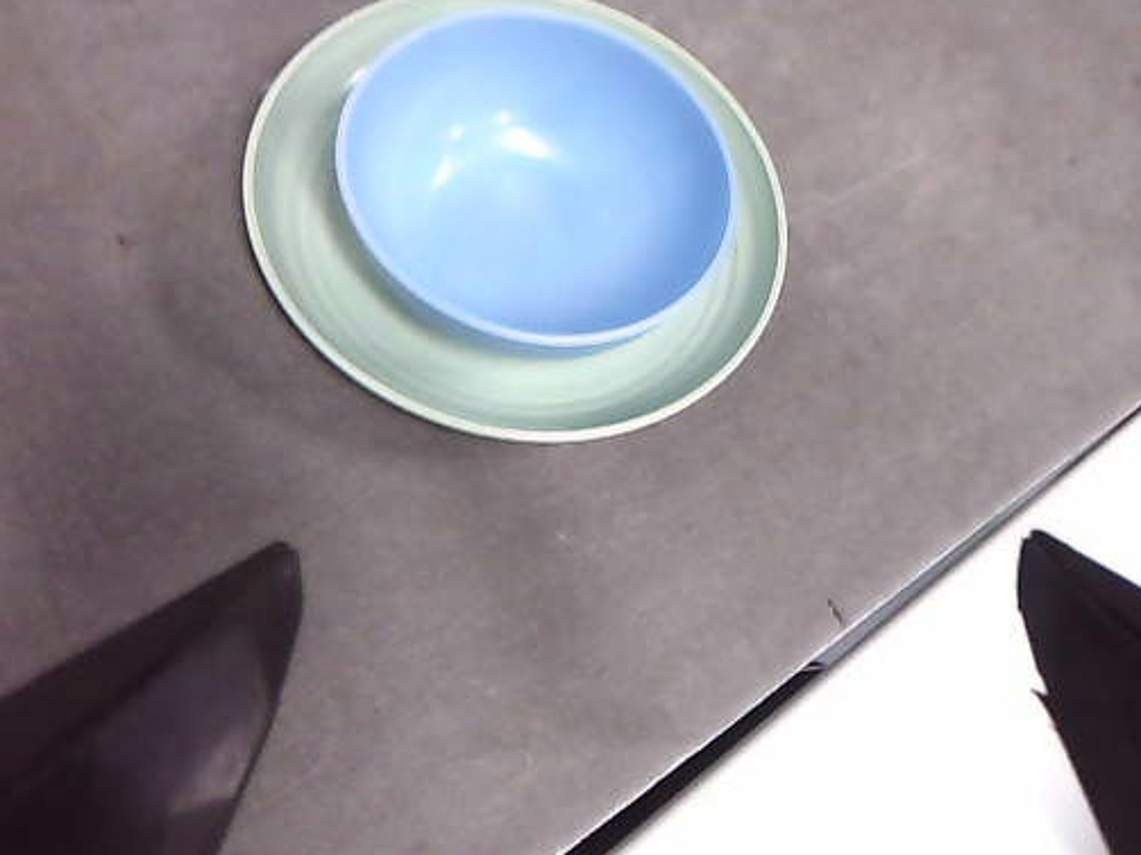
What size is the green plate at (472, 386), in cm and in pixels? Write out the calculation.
True size ≈ 19.9 cm
Opposite edges: (253, 125), (773, 298)
Apparent size = √((773 - 253)² + (298 - 125)²) = 548 px
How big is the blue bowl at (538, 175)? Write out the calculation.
True size ≈ 13.6 cm
Opposite edges: (399, 41), (667, 309)
Apparent size = √((667 - 399)² + (309 - 41)²) = 379 px
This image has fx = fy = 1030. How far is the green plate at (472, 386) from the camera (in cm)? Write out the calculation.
Distance from the camera = focal length × true size / apparent size = 1030 × 19.9 / 548 = 37.4 cm
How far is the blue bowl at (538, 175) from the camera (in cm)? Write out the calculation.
Distance from the camera = focal length × true size / apparent size = 1030 × 13.6 / 379 = 37.0 cm
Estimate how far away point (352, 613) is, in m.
0.32
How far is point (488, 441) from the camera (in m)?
0.36
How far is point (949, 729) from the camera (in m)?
0.36
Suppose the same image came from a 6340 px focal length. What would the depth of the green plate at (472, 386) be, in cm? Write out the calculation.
Distance from the camera = focal length × true size / apparent size = 6340 × 19.9 / 548 = 230.2 cm
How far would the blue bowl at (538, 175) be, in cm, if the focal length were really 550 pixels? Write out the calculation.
Distance from the camera = focal length × true size / apparent size = 550 × 13.6 / 379 = 19.7 cm
